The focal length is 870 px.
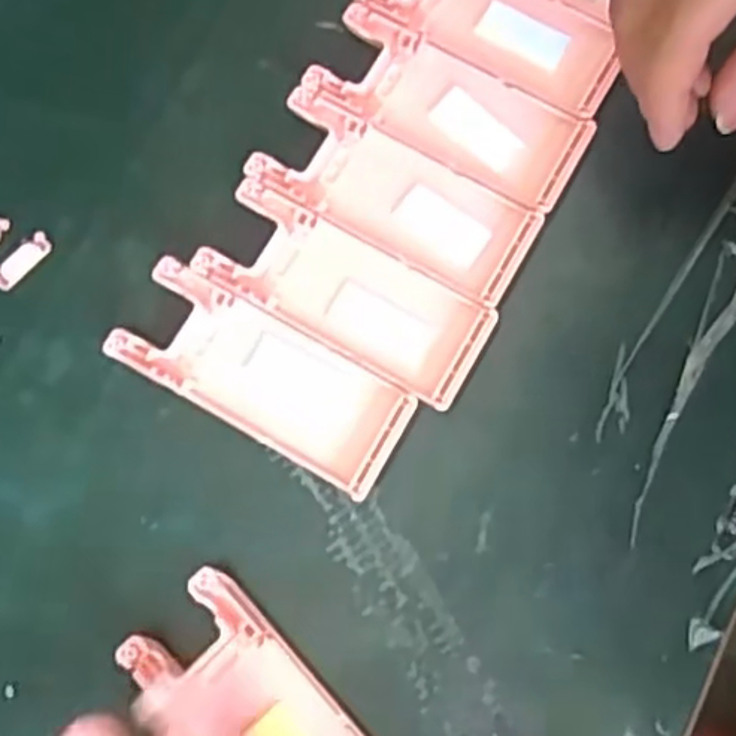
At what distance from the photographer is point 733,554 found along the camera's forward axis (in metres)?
0.29

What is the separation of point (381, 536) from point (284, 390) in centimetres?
6.1

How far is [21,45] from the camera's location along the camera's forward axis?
35.2cm

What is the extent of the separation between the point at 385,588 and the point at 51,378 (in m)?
0.14

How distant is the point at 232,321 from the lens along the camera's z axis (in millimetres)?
329

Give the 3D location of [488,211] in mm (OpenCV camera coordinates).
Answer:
(45, -58, 312)

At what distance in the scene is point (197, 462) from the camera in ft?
1.09

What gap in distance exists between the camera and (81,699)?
33.0cm

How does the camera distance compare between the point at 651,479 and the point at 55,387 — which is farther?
the point at 55,387

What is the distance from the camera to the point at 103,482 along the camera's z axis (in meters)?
0.34

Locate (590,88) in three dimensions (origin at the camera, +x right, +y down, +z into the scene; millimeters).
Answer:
(82, -103, 304)

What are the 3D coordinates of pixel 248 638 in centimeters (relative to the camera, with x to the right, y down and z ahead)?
(-3.5, 8.5, 31.3)

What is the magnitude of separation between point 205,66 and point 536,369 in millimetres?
279

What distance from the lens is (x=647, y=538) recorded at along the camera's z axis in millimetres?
298

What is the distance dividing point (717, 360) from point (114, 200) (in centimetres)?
23.0

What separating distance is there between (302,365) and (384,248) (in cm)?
5.0

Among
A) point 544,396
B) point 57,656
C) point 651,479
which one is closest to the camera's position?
point 651,479

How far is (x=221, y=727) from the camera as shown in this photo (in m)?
0.32

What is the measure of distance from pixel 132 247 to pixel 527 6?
17.4 cm

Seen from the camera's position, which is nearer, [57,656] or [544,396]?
[57,656]

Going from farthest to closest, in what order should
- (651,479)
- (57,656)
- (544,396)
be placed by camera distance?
1. (544,396)
2. (57,656)
3. (651,479)

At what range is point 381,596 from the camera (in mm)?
315
